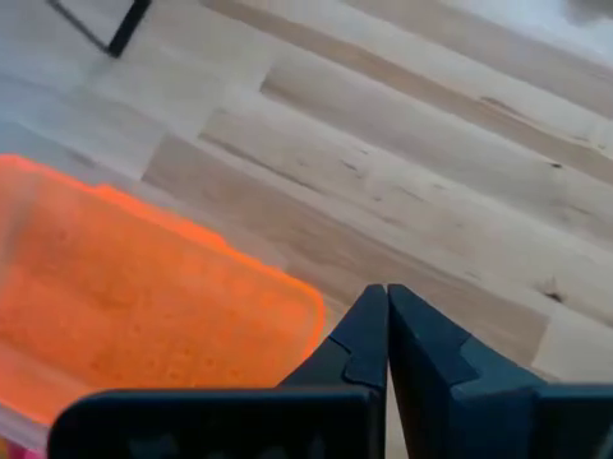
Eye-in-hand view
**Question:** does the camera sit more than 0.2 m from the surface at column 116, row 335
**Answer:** yes

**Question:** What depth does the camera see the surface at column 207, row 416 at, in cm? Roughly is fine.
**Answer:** 4 cm

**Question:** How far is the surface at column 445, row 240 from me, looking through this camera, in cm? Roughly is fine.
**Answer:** 27 cm

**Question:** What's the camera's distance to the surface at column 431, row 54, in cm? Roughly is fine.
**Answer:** 29 cm

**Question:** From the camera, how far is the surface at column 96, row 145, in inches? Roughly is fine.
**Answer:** 12 in

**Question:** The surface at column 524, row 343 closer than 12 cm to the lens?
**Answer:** no

